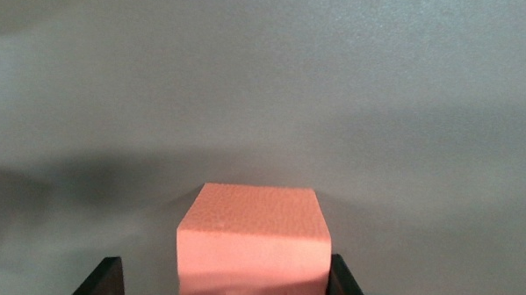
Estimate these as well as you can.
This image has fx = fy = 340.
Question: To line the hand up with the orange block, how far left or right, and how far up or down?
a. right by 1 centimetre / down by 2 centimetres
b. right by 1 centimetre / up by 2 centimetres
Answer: b

